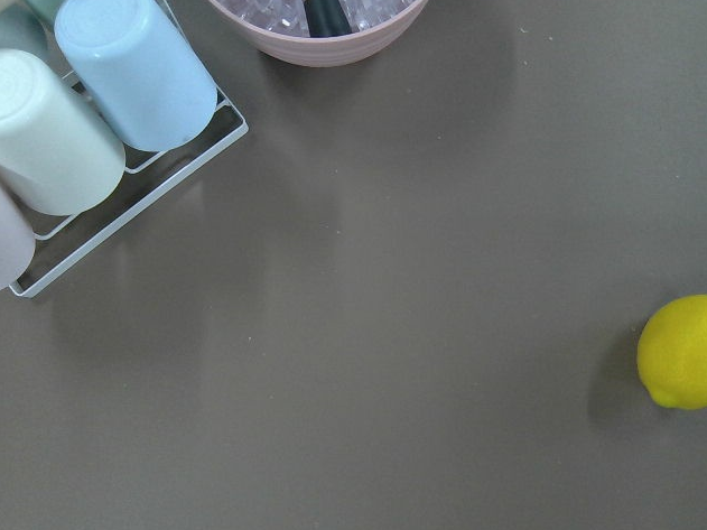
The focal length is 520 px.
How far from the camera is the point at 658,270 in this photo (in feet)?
1.39

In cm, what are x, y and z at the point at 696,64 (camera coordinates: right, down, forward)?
(30.0, -17.6, 45.4)

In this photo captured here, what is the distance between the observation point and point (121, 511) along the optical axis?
1.275 ft

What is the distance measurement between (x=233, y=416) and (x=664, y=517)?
339 mm

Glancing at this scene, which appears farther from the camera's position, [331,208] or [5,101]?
[331,208]

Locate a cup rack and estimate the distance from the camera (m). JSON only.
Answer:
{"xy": [140, 228], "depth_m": 0.423}

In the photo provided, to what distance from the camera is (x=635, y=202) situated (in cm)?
43.3

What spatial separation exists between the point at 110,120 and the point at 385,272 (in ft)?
0.73

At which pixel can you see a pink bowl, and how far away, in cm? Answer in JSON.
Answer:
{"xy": [315, 36], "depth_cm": 37.1}

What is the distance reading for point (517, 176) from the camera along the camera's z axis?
43.5 centimetres

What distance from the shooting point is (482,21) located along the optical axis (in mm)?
457

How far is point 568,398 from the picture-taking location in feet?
1.33

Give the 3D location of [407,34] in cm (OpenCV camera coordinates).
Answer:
(4.7, -20.1, 45.4)

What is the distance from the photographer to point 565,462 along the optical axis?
39.9 centimetres

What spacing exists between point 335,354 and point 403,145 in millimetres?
182

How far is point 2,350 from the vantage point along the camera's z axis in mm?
406

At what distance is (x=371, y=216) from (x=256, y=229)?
0.10 metres

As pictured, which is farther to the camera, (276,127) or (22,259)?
(276,127)

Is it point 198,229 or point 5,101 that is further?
point 198,229
